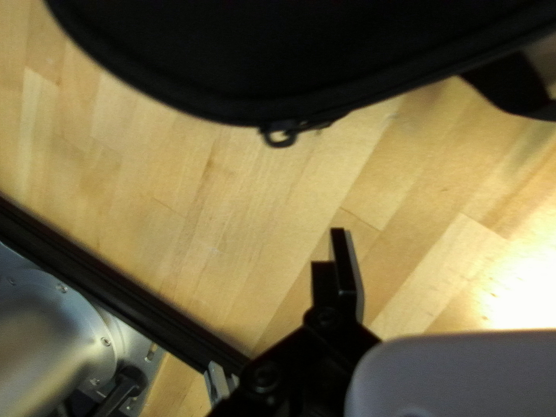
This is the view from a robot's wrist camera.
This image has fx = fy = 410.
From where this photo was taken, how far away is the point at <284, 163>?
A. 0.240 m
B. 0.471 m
A
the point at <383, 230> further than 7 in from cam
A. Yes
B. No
A
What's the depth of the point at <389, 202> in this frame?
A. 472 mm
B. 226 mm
B
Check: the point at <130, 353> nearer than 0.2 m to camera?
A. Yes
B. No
B
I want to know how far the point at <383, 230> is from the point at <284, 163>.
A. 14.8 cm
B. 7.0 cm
B
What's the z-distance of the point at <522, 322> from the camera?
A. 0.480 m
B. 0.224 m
B
